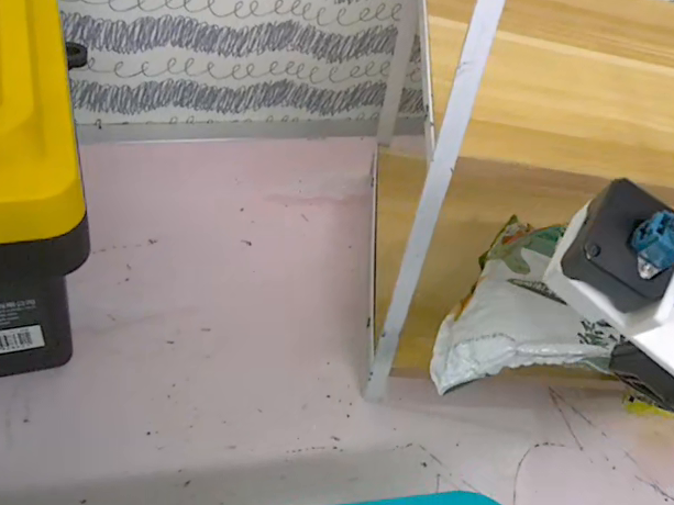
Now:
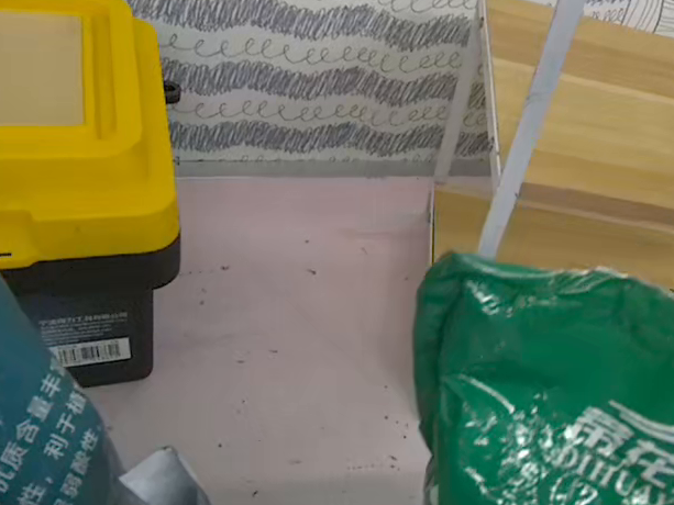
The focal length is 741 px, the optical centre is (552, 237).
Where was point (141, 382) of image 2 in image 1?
[59, 369]
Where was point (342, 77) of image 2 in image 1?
[275, 32]
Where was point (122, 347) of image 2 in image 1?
[34, 335]
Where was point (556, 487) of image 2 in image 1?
moved
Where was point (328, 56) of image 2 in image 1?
[258, 9]
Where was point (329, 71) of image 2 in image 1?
[260, 26]
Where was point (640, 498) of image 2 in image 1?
moved
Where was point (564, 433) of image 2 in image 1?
moved
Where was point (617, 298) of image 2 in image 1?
moved
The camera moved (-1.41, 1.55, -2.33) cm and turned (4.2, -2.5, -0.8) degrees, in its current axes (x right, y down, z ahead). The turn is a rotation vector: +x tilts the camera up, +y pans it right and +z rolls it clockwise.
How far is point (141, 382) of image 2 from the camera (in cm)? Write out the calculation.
Match in image 1: (59, 369)
Lens distortion: small, but non-square pixels can throw off triangulation
Depth ≈ 47.2 cm
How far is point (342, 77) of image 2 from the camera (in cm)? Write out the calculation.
Match in image 1: (275, 32)
Lens distortion: small, but non-square pixels can throw off triangulation
Depth ≈ 63.8 cm
